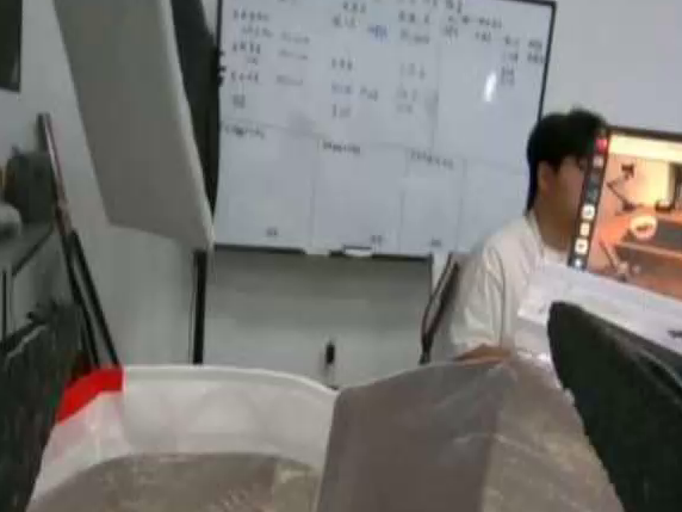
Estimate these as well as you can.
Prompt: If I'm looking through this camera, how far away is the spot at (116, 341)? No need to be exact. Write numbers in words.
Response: Two hundred eighty centimetres

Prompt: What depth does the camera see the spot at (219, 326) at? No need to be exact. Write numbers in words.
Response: Two hundred ninety-six centimetres

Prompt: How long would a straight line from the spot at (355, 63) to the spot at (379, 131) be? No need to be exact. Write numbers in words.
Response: Twenty-seven centimetres

